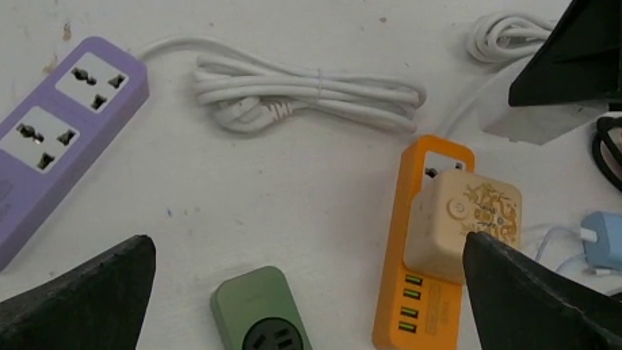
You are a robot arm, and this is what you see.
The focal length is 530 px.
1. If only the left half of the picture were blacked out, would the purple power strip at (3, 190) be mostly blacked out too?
Yes
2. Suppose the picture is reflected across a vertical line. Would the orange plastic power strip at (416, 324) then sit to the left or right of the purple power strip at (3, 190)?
Left
